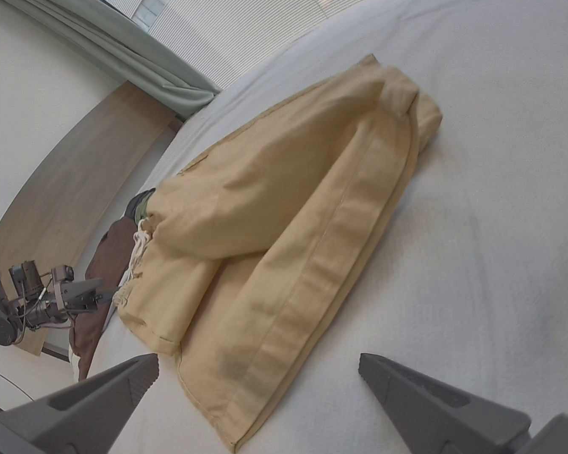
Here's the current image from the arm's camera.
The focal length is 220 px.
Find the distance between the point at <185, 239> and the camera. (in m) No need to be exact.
Around 0.18 m.
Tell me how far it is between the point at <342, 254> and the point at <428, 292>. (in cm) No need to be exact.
My estimate is 5 cm.
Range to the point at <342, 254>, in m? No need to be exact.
Looks like 0.11 m.
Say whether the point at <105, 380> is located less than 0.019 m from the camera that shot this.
No
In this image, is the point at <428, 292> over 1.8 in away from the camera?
Yes
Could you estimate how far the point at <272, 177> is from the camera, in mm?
Somewhere near 140 mm.
